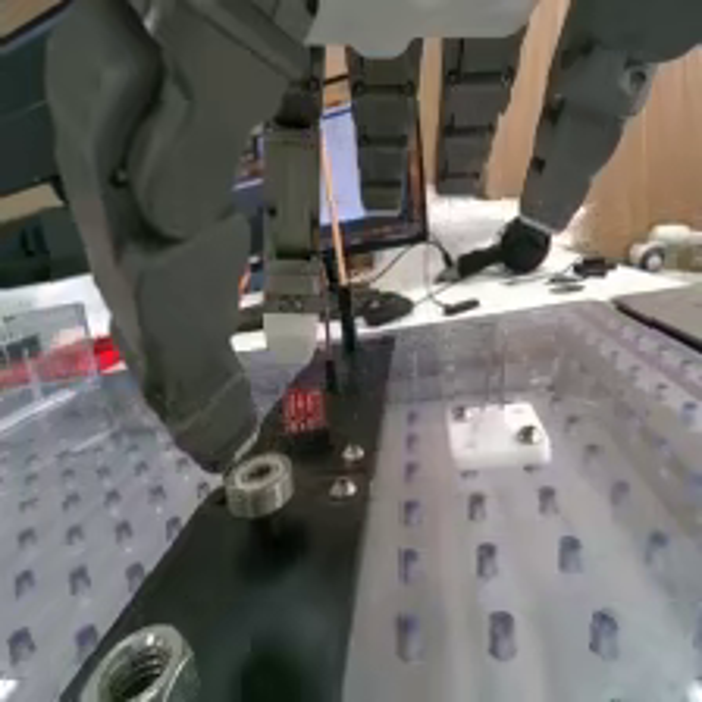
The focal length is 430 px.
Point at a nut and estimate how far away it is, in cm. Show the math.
Pixel: (142, 669)
Endpoints: (98, 662), (195, 662)
Size in the image = 195 − 98 = 97 px
Actual size ≈ 2.0 cm
Distance from the camera = focal length × actual size ÷ size in the image = 430 × 2.0 ÷ 97 = 8.9 cm
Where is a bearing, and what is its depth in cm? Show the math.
Pixel: (264, 502)
Endpoints: (225, 498), (294, 475)
Size in the image = √((294 − 225)² + (498 − 475)²) = 73 px
Actual size ≈ 2.3 cm
Distance from the camera = focal length × actual size ÷ size in the image = 430 × 2.3 ÷ 73 = 13.5 cm
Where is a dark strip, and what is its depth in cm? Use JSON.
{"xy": [330, 550], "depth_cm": 13.6}
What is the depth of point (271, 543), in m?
0.14
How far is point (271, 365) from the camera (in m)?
0.37
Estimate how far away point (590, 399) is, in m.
0.21
